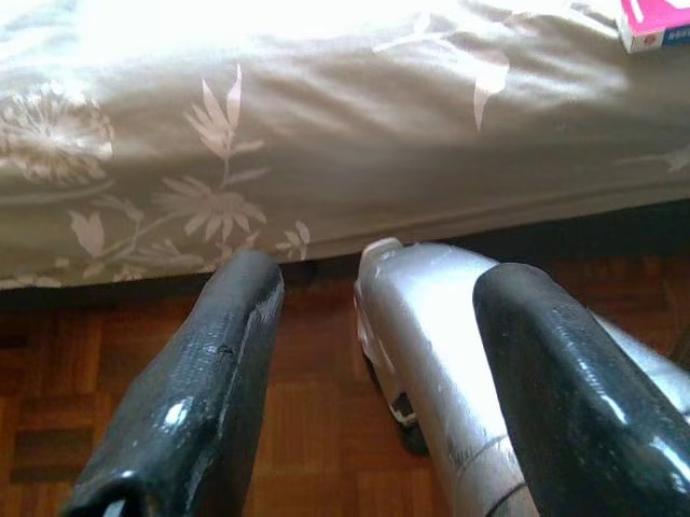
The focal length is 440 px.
Given 20cm, is the book at (x=656, y=25) nearer the camera than that? (yes/no)
No.

Who's farther from the camera here, the point at (x=357, y=497) or the point at (x=264, y=361)?
The point at (x=357, y=497).

Checking: how far is the book at (x=656, y=25) from the point at (x=250, y=158)?
Approx. 28.6cm.

